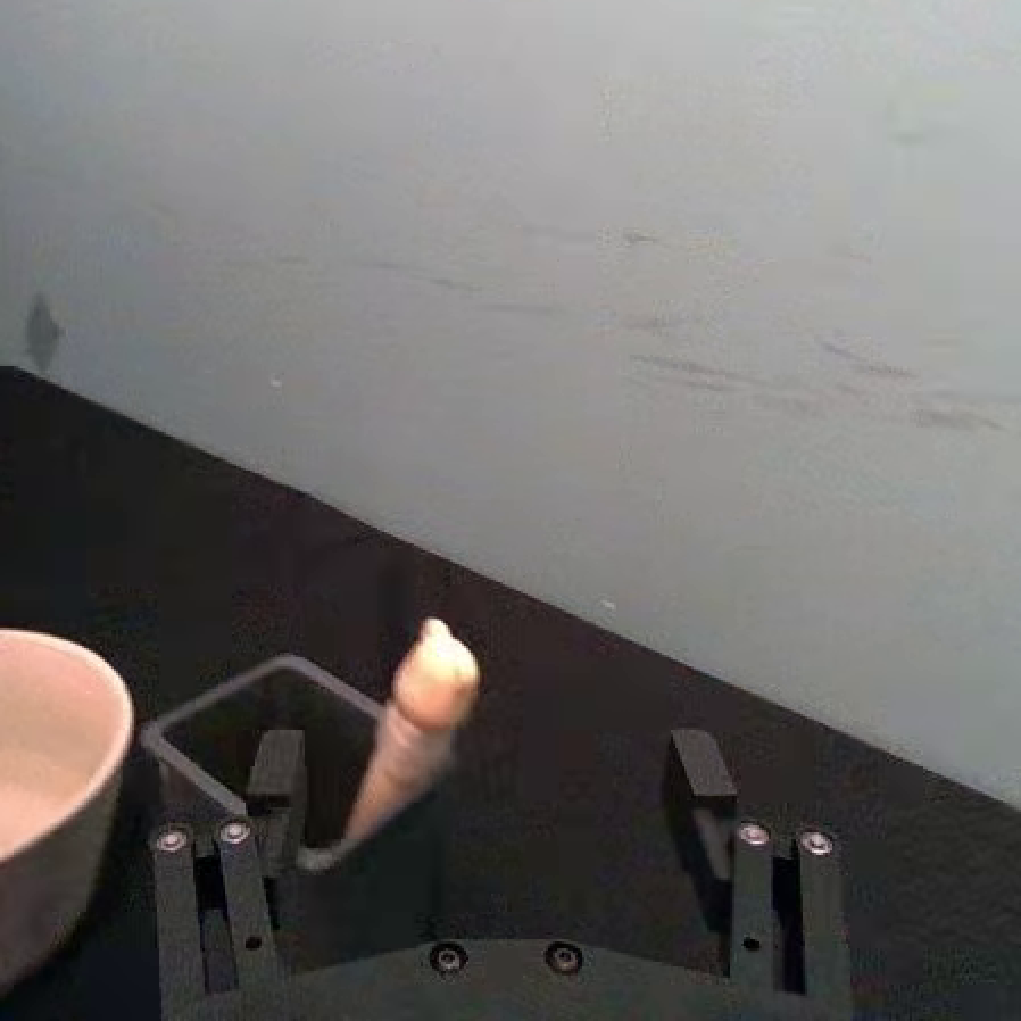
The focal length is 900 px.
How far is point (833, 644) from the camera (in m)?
0.44
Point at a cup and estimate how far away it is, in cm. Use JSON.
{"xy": [67, 819], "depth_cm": 26.2}
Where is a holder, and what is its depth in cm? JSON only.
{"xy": [212, 735], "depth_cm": 23.5}
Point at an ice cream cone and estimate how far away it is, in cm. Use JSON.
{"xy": [410, 726], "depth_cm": 20.4}
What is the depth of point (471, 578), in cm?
55.5
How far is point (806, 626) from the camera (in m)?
0.45
